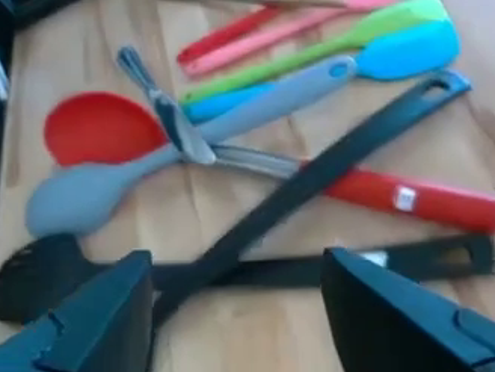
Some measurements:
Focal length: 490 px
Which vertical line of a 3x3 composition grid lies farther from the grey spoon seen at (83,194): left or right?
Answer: right
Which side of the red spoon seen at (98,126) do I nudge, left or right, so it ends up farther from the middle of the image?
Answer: right
